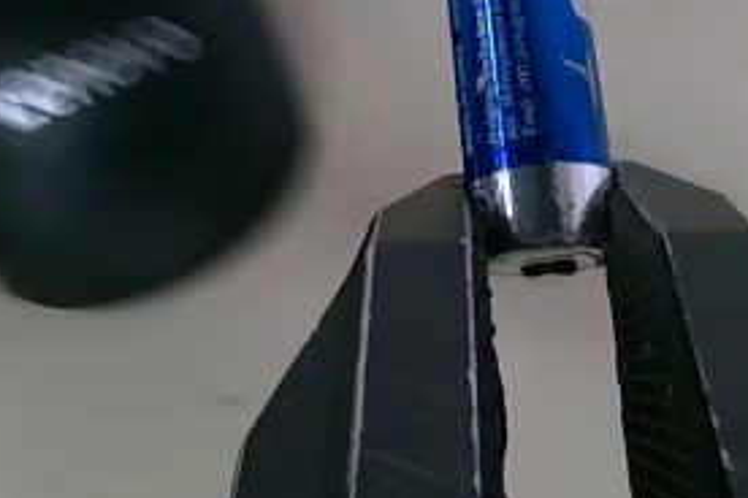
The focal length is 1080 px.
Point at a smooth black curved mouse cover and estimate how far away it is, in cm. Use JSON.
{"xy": [58, 9], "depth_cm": 14.4}
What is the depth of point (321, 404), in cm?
6.8
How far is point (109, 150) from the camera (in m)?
0.143
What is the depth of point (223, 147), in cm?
14.7
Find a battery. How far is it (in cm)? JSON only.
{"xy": [532, 125], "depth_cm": 9.6}
